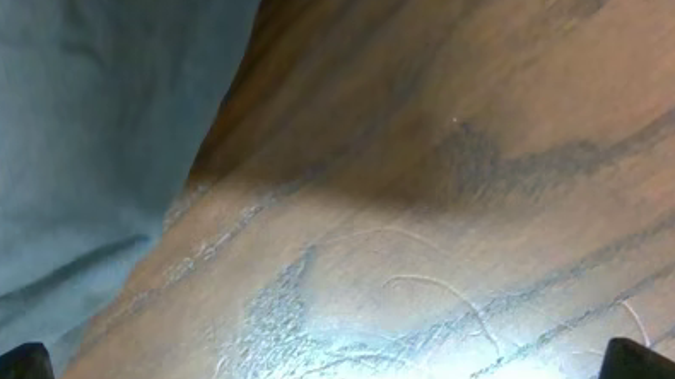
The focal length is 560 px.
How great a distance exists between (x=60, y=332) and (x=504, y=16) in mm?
154

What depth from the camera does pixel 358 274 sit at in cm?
15.7

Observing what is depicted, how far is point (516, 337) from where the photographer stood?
157 millimetres

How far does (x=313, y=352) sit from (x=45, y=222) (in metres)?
0.086

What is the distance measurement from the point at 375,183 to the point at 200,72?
57 millimetres

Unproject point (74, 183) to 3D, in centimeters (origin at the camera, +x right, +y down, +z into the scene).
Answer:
(-7.5, -0.2, 15.6)

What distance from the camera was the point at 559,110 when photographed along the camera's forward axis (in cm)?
15.0

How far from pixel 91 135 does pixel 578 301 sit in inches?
5.67

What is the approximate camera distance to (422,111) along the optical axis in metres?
0.151

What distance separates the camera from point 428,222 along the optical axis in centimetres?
15.5

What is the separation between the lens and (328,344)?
0.159m

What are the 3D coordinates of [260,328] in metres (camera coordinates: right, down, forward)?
(-0.022, 0.040, 0.159)

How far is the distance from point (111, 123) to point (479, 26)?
0.104 m

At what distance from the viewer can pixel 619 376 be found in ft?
0.299

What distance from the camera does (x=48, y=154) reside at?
6.10 inches

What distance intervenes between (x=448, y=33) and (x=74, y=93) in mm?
105

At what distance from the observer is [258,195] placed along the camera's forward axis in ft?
0.509

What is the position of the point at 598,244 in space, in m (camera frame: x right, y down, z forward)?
(0.072, 0.015, 0.154)
